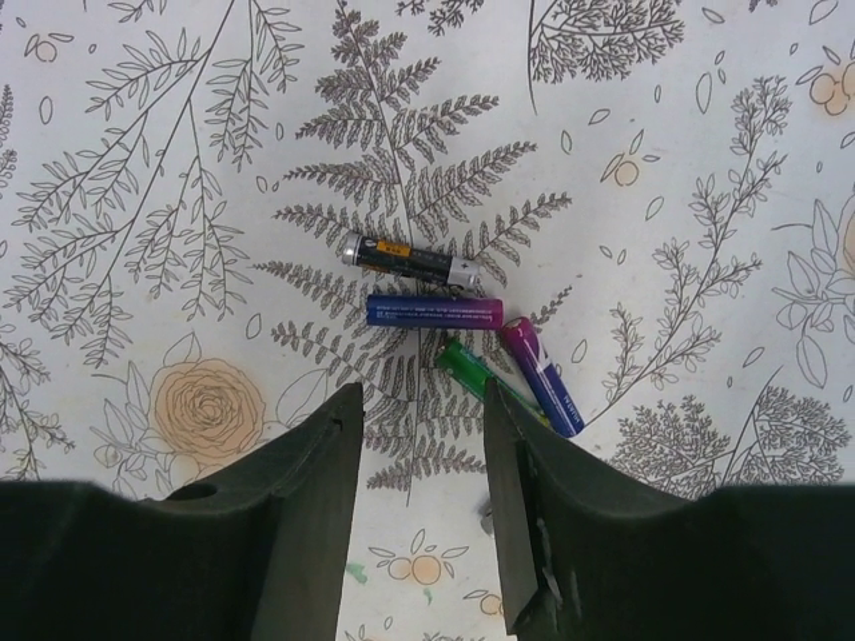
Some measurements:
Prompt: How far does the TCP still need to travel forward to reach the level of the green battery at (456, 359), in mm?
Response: 18 mm

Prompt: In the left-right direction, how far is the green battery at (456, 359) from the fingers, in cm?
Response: right by 1.0 cm

